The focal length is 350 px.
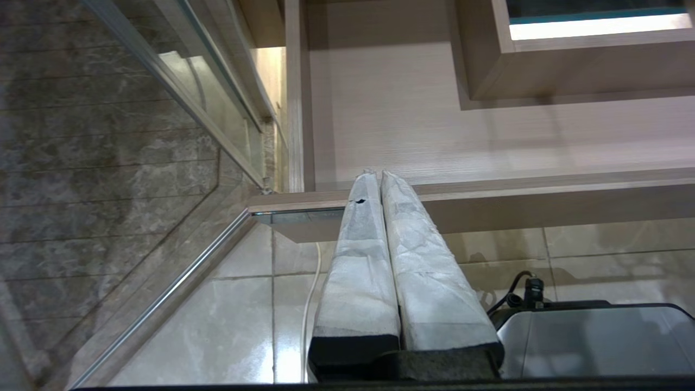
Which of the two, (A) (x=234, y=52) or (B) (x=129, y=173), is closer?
(A) (x=234, y=52)

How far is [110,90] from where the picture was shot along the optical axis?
0.797 metres

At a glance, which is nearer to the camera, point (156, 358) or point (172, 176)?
point (156, 358)

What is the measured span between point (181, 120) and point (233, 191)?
0.217 m

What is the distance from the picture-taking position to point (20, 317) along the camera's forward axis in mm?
667

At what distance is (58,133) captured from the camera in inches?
30.24

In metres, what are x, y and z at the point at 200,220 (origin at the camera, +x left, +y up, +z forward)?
(0.289, -0.032, 0.714)

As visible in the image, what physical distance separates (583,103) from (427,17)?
0.927 ft

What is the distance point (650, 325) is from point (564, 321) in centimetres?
11.6

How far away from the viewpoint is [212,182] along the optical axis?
743 millimetres

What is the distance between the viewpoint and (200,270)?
0.679 m

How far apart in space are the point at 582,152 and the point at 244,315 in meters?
0.648

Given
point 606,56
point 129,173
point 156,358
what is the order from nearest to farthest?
point 606,56, point 156,358, point 129,173

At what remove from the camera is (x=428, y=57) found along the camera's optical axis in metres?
0.557

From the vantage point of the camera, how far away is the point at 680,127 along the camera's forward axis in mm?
523

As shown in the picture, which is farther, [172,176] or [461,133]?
[172,176]

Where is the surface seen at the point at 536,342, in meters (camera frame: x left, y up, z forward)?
(-0.261, -0.186, 0.465)

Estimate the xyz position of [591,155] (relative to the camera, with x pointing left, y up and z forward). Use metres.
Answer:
(-0.373, 0.074, 0.515)

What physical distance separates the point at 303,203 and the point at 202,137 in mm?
567

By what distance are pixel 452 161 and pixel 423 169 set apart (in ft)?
0.152

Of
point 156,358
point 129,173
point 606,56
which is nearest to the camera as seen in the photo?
point 606,56

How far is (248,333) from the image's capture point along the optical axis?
67.6 cm

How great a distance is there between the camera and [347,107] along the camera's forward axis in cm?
53.9
